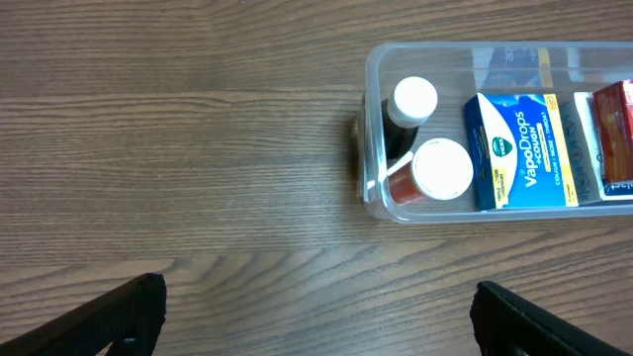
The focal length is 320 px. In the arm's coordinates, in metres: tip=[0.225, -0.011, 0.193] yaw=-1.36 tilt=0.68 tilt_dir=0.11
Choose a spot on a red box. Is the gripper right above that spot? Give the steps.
Red box: pixel (614, 97)
Where the gripper would land: (298, 263)
Error right in the picture ≈ 0.269 m
Error up in the picture ≈ 0.143 m
Picture right, in the arm's axes = (cos(yaw), sin(yaw)) = (cos(-1.36), sin(-1.36)) = (0.209, -0.978)
Picture up, in the arm's axes = (-sin(yaw), cos(yaw)) = (0.978, 0.209)
Move = error right * picture right + error up * picture up = 0.269 * (0.209, -0.978) + 0.143 * (0.978, 0.209) = (0.196, -0.233) m
New position = tip + move = (0.225, -0.011) + (0.196, -0.233) = (0.421, -0.244) m
Length of the move = sqrt(0.196^2 + (-0.233)^2) = 0.304 m
Lined up (within 0.02 m)? 0.304 >= 0.02, so no
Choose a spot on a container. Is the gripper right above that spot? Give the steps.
Container: pixel (581, 65)
Where the gripper would land: (298, 263)
Error right in the picture ≈ 0.233 m
Error up in the picture ≈ 0.165 m
Picture right, in the arm's axes = (cos(yaw), sin(yaw)) = (cos(-1.36), sin(-1.36)) = (0.209, -0.978)
Picture up, in the arm's axes = (-sin(yaw), cos(yaw)) = (0.978, 0.209)
Move = error right * picture right + error up * picture up = 0.233 * (0.209, -0.978) + 0.165 * (0.978, 0.209) = (0.210, -0.193) m
New position = tip + move = (0.225, -0.011) + (0.210, -0.193) = (0.435, -0.204) m
Length of the move = sqrt(0.210^2 + (-0.193)^2) = 0.285 m
Lined up (within 0.02 m)? 0.285 >= 0.02, so no
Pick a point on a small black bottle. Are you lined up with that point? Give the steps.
Small black bottle: pixel (409, 105)
Where the gripper would land: (298, 263)
Error right in the picture ≈ 0.067 m
Error up in the picture ≈ 0.104 m
Picture right, in the arm's axes = (cos(yaw), sin(yaw)) = (cos(-1.36), sin(-1.36)) = (0.209, -0.978)
Picture up, in the arm's axes = (-sin(yaw), cos(yaw)) = (0.978, 0.209)
Move = error right * picture right + error up * picture up = 0.067 * (0.209, -0.978) + 0.104 * (0.978, 0.209) = (0.116, -0.044) m
New position = tip + move = (0.225, -0.011) + (0.116, -0.044) = (0.341, -0.055) m
Length of the move = sqrt(0.116^2 + (-0.044)^2) = 0.124 m
Lined up (within 0.02 m)? 0.124 >= 0.02, so no
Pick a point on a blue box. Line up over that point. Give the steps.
Blue box: pixel (524, 178)
Where the gripper would land: (298, 263)
Error right in the picture ≈ 0.202 m
Error up in the picture ≈ 0.076 m
Picture right, in the arm's axes = (cos(yaw), sin(yaw)) = (cos(-1.36), sin(-1.36)) = (0.209, -0.978)
Picture up, in the arm's axes = (-sin(yaw), cos(yaw)) = (0.978, 0.209)
Move = error right * picture right + error up * picture up = 0.202 * (0.209, -0.978) + 0.076 * (0.978, 0.209) = (0.117, -0.182) m
New position = tip + move = (0.225, -0.011) + (0.117, -0.182) = (0.342, -0.193) m
Length of the move = sqrt(0.117^2 + (-0.182)^2) = 0.216 m
Lined up to begin with (within 0.02 m)? 0.216 >= 0.02, so no
